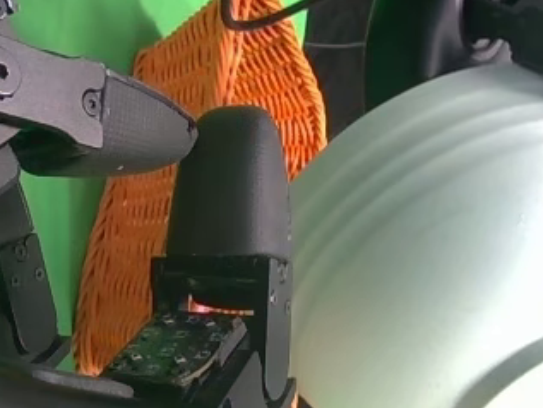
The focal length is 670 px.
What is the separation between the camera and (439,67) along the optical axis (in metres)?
0.296

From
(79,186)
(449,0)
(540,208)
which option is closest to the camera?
(540,208)

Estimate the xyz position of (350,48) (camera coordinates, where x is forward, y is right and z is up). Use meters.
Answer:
(1.114, 0.122, 0.246)

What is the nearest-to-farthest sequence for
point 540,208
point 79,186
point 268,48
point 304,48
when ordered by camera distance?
1. point 540,208
2. point 79,186
3. point 268,48
4. point 304,48

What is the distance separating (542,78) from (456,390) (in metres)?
0.128

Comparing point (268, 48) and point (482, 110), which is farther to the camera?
point (268, 48)

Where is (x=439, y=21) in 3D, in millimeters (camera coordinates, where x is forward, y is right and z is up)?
(290, 68, 74)

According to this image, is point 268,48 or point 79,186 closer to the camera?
point 79,186

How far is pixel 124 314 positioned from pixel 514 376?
7.11 inches

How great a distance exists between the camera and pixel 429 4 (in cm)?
28.8

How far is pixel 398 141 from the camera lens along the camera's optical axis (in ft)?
0.870

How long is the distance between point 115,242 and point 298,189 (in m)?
0.117

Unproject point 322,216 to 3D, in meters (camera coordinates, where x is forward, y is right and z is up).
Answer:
(0.270, 0.020, -0.006)

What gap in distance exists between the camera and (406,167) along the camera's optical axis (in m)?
0.259

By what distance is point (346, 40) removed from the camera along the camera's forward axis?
44.16 inches

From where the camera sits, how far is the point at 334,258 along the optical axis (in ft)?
0.862

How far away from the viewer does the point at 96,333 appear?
1.114 ft

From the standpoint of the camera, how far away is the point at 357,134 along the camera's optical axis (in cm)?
27.7

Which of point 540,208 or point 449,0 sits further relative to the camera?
point 449,0

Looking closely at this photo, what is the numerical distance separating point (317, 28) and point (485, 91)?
904 millimetres

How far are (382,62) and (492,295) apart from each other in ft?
0.386

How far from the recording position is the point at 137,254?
33.3 cm

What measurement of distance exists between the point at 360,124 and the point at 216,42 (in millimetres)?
119
